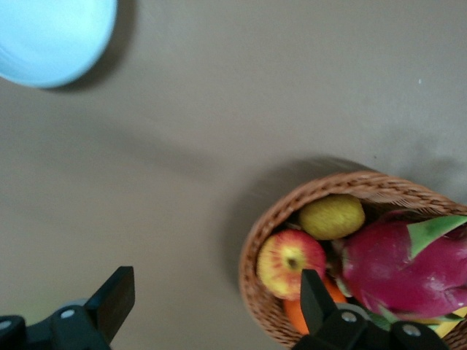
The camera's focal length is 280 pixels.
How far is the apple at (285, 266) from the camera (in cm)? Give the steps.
Actual span ≈ 7.1 cm
Edge pixels: (264, 285), (315, 240)
Span in pixels = √((315 - 264)² + (285 - 240)²) = 68 px
Depth = focal length · actual span / span in pixels = 280 · 7.1 / 68 = 29.2 cm
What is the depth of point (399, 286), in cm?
25.7
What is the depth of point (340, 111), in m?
0.326
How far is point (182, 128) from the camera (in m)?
0.345
